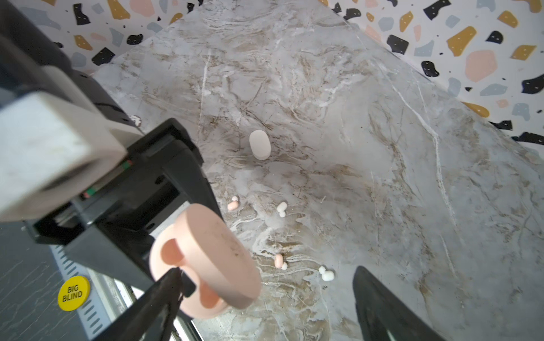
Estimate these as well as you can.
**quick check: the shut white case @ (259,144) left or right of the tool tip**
left

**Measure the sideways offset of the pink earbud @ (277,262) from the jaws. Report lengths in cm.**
2.1 cm right

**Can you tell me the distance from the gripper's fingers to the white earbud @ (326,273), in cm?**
approx. 28.2 cm

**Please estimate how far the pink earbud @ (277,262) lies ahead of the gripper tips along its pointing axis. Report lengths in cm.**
approx. 16.8 cm

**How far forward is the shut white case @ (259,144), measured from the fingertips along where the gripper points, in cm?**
approx. 31.2 cm

